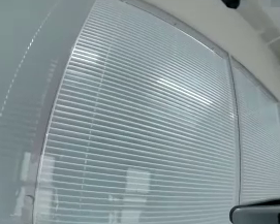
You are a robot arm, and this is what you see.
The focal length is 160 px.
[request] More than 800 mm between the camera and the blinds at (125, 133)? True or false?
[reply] False
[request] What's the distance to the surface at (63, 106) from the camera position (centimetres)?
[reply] 57.3
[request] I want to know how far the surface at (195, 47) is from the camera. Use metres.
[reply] 1.080
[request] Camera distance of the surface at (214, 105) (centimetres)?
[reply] 94.2
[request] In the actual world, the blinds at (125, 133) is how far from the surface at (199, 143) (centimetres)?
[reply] 41.1
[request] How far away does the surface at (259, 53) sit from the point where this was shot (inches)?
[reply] 70.0
